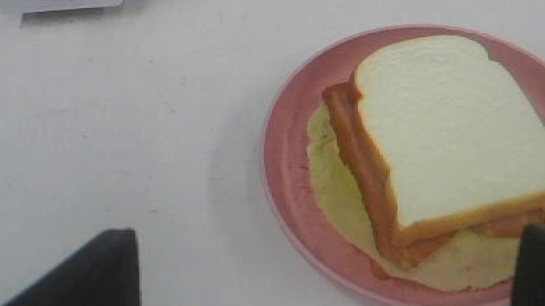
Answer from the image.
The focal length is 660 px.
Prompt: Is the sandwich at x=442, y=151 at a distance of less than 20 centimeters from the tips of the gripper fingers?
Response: no

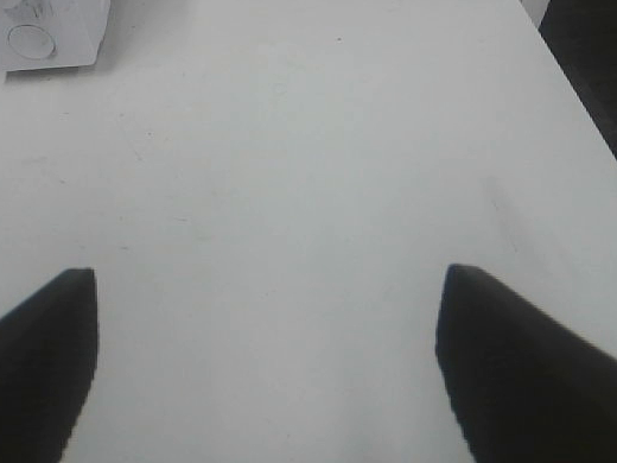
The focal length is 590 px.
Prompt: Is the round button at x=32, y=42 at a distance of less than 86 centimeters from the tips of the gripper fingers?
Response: yes

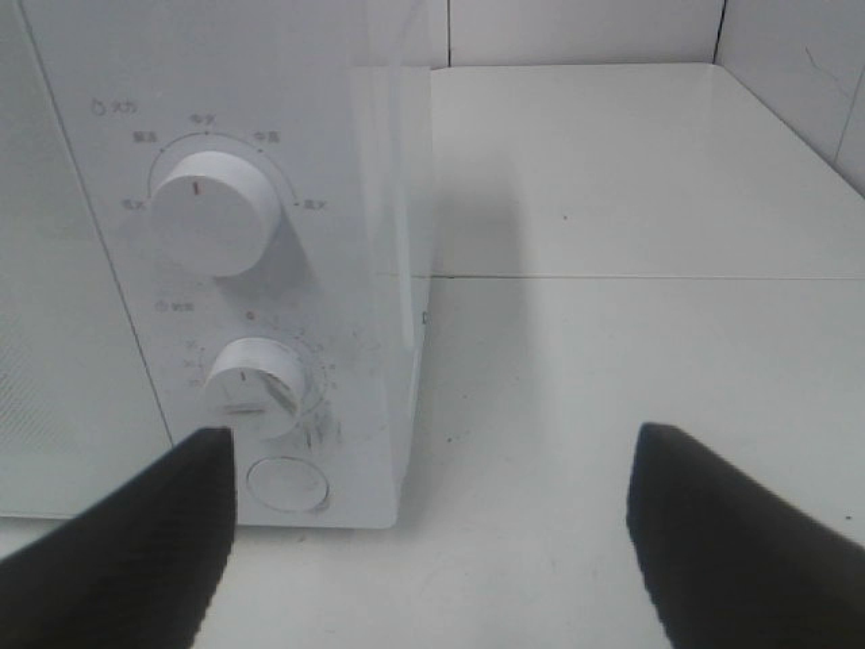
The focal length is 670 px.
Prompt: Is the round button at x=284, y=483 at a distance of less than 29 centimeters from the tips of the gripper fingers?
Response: yes

